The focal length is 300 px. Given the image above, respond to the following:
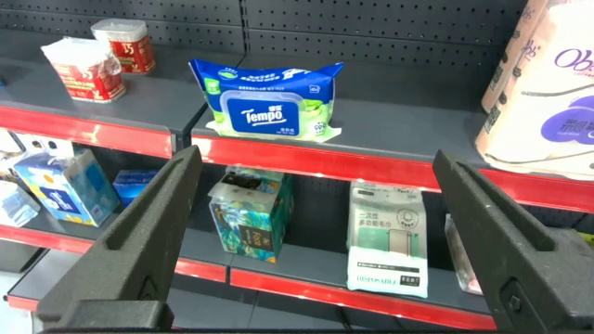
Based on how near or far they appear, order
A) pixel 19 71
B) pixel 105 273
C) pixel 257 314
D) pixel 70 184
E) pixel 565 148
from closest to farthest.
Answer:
pixel 105 273 → pixel 565 148 → pixel 19 71 → pixel 70 184 → pixel 257 314

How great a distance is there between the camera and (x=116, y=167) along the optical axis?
2.683 ft

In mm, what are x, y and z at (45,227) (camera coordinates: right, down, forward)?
(-649, 141, 788)

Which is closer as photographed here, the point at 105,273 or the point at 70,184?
the point at 105,273

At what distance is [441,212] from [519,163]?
0.487m

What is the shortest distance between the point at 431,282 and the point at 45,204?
954 millimetres

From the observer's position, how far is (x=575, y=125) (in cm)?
33.6

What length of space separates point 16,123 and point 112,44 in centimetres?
20.0

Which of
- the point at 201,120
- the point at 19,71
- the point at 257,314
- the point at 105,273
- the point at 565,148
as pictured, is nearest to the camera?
the point at 105,273

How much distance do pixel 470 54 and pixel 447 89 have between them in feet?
0.310

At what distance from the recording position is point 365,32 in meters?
0.583

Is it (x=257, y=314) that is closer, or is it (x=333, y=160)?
(x=333, y=160)

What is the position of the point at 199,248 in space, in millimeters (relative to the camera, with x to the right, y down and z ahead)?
(-237, 181, 738)

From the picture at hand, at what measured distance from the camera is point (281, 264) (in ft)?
2.340

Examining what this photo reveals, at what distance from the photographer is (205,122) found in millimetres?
458

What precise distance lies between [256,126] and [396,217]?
452mm

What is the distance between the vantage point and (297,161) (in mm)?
430

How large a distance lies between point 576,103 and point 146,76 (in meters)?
0.629

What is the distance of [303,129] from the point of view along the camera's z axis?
0.413 metres

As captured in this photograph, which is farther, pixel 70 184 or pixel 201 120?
pixel 70 184

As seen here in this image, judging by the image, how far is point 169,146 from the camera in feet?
1.467

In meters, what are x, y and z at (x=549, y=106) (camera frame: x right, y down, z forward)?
(0.270, -0.071, 0.329)

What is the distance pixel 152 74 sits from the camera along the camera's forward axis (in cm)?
57.0
